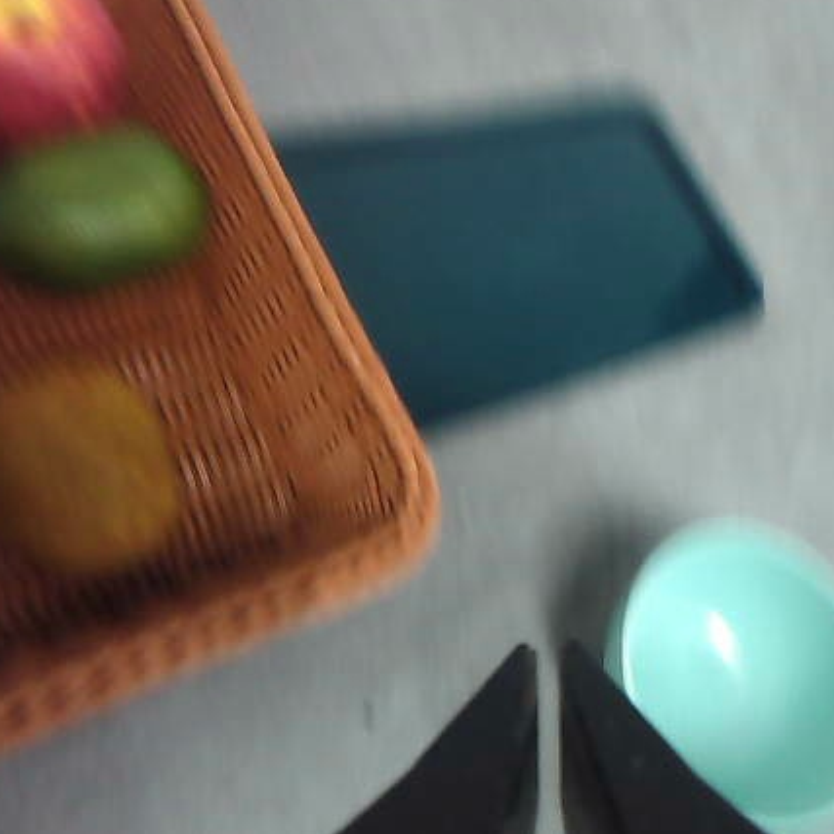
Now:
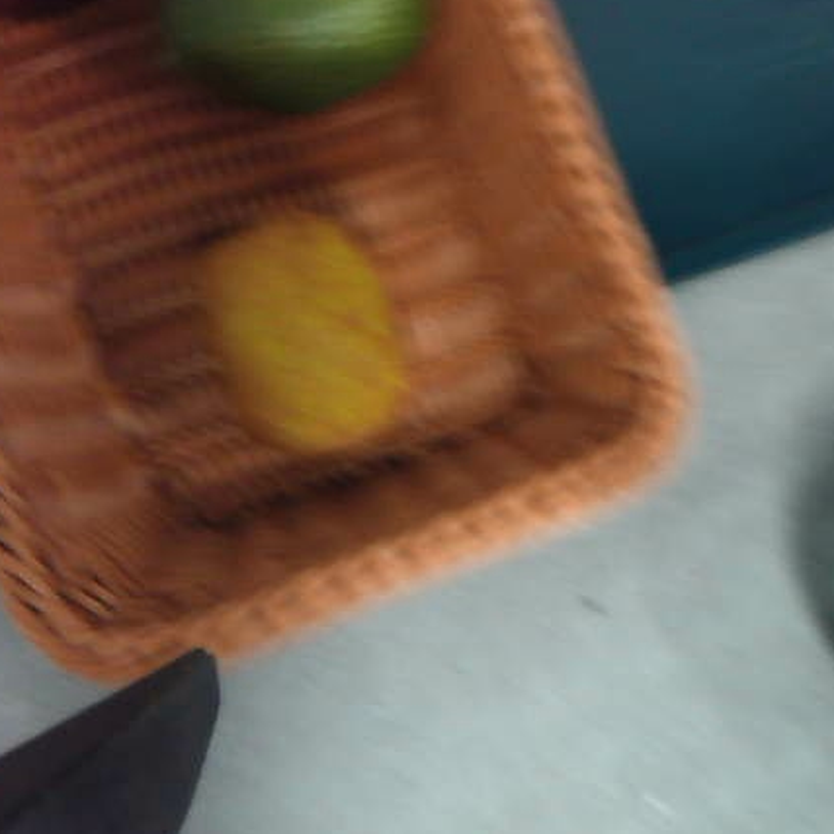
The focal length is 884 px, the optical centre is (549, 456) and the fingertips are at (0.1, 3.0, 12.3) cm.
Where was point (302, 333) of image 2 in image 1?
[74, 451]
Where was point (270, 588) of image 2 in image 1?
[29, 680]
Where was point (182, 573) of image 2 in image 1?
out of view
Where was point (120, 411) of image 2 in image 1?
out of view
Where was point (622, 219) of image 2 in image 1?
[363, 352]
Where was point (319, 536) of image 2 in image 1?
[81, 644]
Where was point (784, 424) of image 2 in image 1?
[533, 539]
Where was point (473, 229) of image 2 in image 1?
[237, 383]
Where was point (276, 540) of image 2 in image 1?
[36, 654]
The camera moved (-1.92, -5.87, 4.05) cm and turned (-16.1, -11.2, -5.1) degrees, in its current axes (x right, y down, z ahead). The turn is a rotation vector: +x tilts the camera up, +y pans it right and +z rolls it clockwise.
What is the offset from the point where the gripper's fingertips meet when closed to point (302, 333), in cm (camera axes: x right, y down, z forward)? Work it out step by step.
In image 1: (74, 451)
Lens distortion: small
Without the rotation = (74, 451) rotated by (16.1, 11.2, 5.1) degrees = (275, 172)
Parallax in y = 172 - 333 = -161 px
Pixels from centre = 172 - 456 = -284 px
Depth = (focal length * move down - pixels from centre * move ahead) / parallax = (884 * (-5.87) - (-284) * 4.05) / (-161) = (-5189.08 - (-1150.2)) / (-161) = -4038.88 / (-161) = 25.1 cm
Right of the camera = (x - centre x) * depth / focal length = (302 - 549) * 25.1 / 884 = -7.0 cm
Down from the camera = (y - centre y) * depth / focal length = (333 - 456) * 25.1 / 884 = -3.5 cm
From the fingertips = (right, down, depth) - fingertips = (-7.0, -3.5, 25.1) - (0.1, 3.0, 12.3) = (-7.1, -6.5, 12.8) cm
Between the fingers? no
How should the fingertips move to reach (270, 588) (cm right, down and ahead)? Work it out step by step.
In image 1: (29, 680)
Lens distortion: small
Without the rotation = (29, 680) rotated by (16.1, 11.2, 5.1) degrees = (244, 384)
Parallax in y = 384 - 588 = -204 px
Pixels from centre = 384 - 456 = -72 px
Depth = (focal length * move down - pixels from centre * move ahead) / parallax = (884 * (-5.87) - (-72) * 4.05) / (-204) = (-5189.08 - (-291.6)) / (-204) = -4897.48 / (-204) = 24.0 cm
Right of the camera = (x - centre x) * depth / focal length = (270 - 549) * 24.0 / 884 = -7.6 cm
Down from the camera = (y - centre y) * depth / focal length = (588 - 456) * 24.0 / 884 = 3.6 cm
From the fingertips = (right, down, depth) - fingertips = (-7.6, 3.6, 24.0) - (0.1, 3.0, 12.3) = (-7.7, 0.6, 11.7) cm
Between the fingers? no
